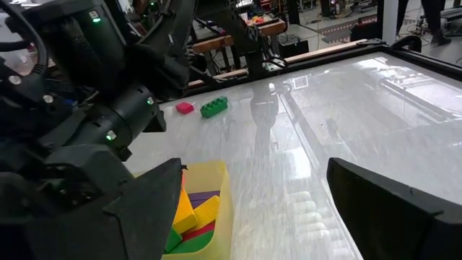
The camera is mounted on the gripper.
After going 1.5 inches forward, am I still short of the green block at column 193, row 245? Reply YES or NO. YES
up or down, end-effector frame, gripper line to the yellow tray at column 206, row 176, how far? Down by 4.2 inches
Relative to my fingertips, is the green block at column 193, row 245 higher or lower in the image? Lower
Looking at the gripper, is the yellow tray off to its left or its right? Left
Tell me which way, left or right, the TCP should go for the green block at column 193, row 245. Left
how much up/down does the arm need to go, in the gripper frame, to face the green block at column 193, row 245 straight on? Down by 5.2 inches
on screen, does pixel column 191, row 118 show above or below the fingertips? Above
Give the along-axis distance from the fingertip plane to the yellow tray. 6.7 inches
